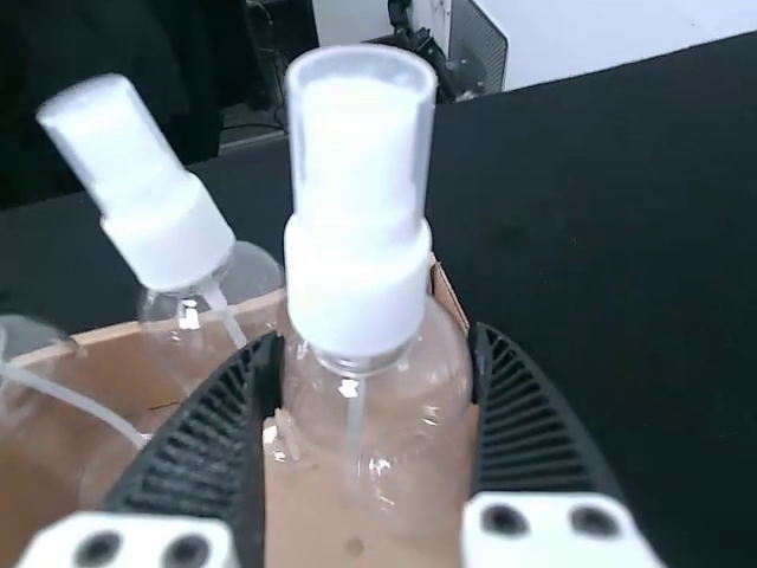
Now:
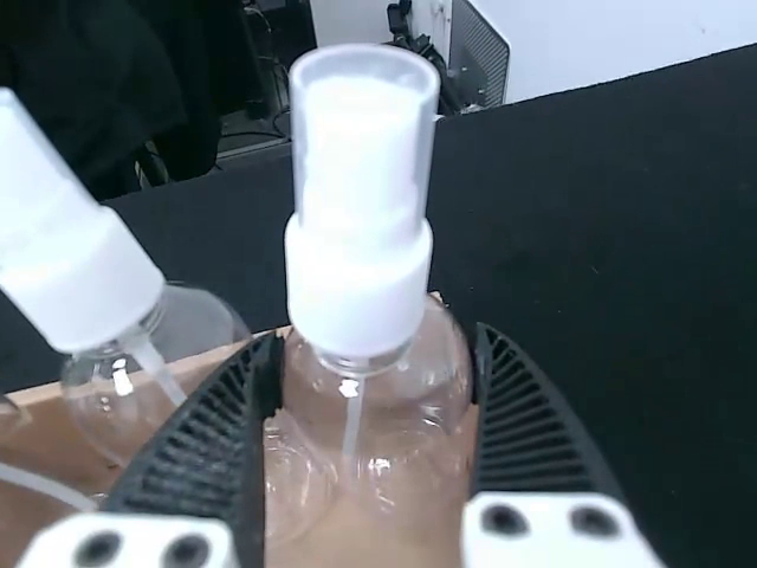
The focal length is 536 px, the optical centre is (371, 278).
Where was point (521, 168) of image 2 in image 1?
[513, 153]
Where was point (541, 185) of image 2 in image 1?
[531, 168]
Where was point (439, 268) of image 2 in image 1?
[436, 244]
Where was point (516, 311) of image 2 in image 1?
[506, 282]
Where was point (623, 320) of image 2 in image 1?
[604, 289]
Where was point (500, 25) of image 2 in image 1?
[499, 18]
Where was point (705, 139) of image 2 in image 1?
[685, 125]
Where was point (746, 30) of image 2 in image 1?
[735, 23]
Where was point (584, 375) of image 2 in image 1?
[567, 338]
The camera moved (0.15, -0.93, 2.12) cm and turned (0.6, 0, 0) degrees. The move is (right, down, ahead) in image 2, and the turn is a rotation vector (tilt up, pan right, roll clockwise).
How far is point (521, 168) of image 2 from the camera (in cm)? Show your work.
In image 1: (513, 153)
Lens distortion: small
Without the rotation = (513, 153) rotated by (-0.6, 0, 0) degrees = (513, 159)
Shift in y = 159 - 168 = -9 px, too small to triangulate
Depth by eye: about 27.6 cm
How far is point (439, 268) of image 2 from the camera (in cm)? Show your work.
In image 1: (436, 244)
Lens distortion: small
Without the rotation = (436, 244) rotated by (-0.6, 0, 0) degrees = (436, 250)
Shift in y = 250 - 268 = -18 px
Pixels from centre = 250 - 278 = -28 px
Depth = (focal length * move down - pixels from centre * move ahead) / shift = (536 * (-0.93) - (-28) * 2.12) / (-18) = (-498.48 - (-59.36)) / (-18) = -439.12 / (-18) = 24.4 cm
